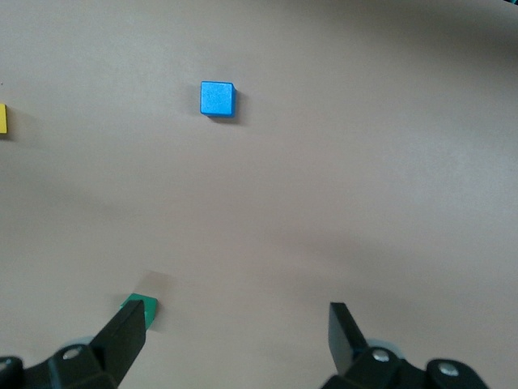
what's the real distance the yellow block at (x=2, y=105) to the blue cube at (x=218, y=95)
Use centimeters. approximately 38.2 cm
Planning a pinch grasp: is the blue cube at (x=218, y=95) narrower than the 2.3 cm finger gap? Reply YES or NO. NO
